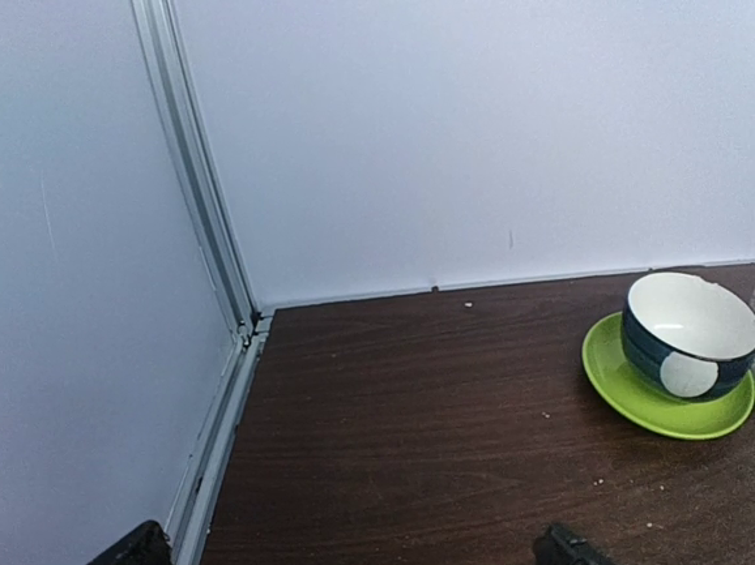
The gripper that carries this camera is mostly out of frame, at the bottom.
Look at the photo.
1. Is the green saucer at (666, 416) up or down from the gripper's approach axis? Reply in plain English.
The gripper should go down.
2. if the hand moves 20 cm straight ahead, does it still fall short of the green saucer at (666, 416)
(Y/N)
N.
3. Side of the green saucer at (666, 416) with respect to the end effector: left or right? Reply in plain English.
Right for the green saucer at (666, 416).
